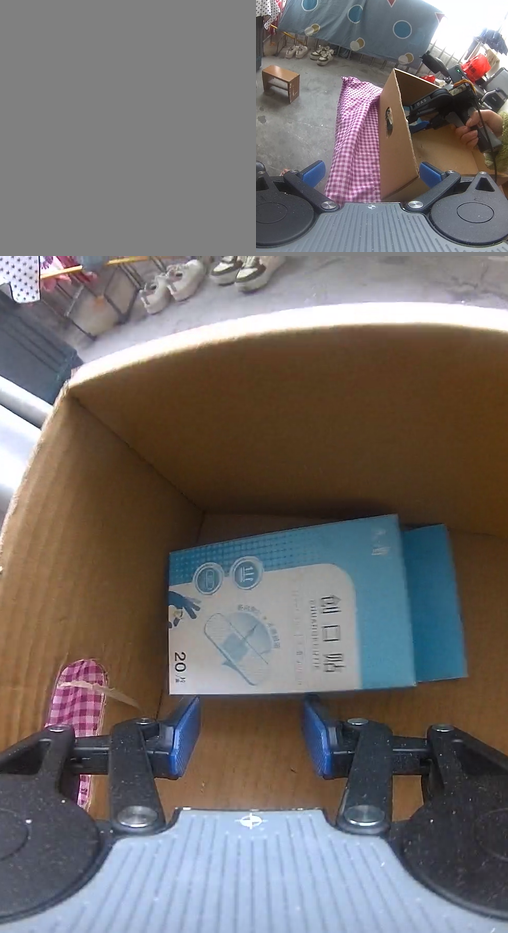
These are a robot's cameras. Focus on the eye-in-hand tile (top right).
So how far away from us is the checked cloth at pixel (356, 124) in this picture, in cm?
~28.4 centimetres

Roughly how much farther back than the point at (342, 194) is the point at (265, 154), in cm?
~37.3 centimetres

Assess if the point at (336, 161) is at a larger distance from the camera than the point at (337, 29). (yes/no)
No

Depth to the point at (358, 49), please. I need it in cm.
~147.0 centimetres

